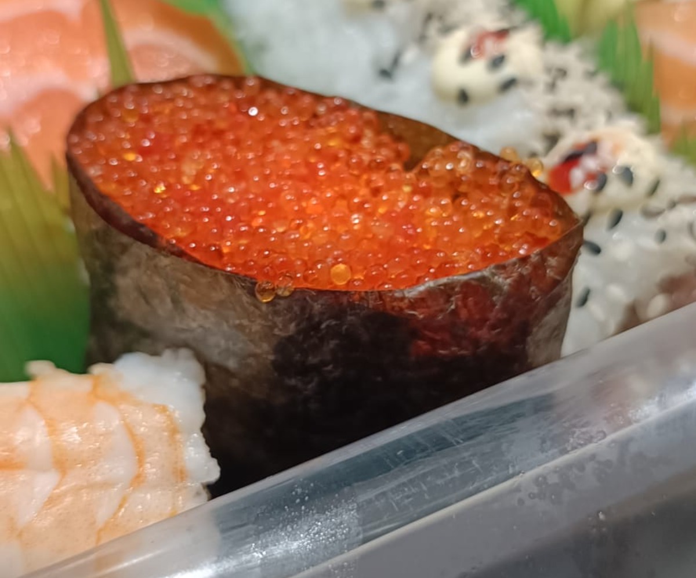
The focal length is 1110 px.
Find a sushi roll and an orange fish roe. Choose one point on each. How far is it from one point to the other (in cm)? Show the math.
Sushi roll: pixel (311, 260), depth ~ 10.9 cm
Orange fish roe: pixel (305, 188), depth ~ 11.5 cm
Offset across the image ~ 0.8 cm
Depth offset = 11.5 - 10.9 = 0.6 cm
Straight-line distance = sqrt(offset across the image**2 + depth offset**2) = sqrt(0.8**2 + 0.6**2) = 1.0 cm
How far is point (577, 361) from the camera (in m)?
0.10
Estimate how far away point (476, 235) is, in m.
0.11
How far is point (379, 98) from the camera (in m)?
0.13
